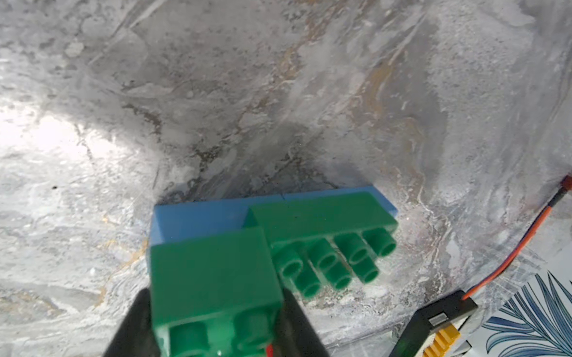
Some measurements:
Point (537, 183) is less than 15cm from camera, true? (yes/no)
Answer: No
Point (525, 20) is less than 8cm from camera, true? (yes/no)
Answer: No
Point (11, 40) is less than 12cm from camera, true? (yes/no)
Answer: Yes
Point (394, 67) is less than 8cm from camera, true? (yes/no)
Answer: No
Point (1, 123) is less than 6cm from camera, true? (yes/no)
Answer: No
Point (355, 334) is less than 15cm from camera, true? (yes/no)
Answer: No
